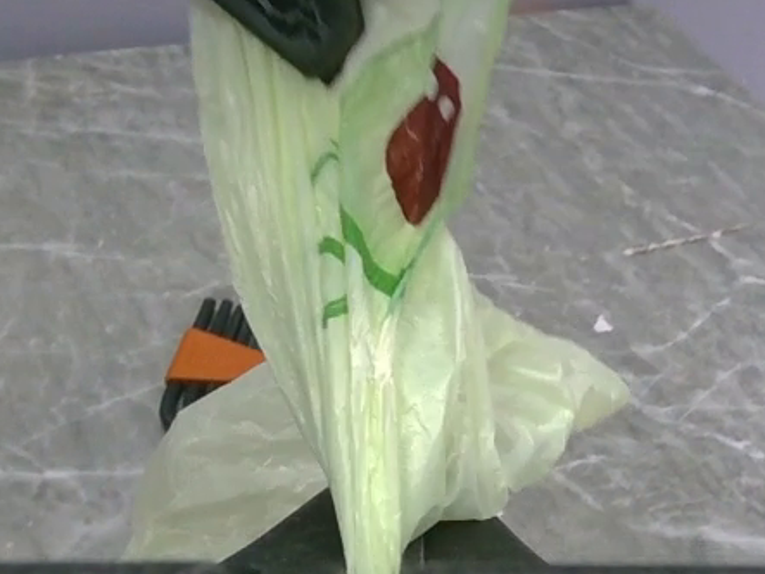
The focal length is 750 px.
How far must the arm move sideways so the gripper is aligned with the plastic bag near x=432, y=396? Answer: right: 0.5 cm
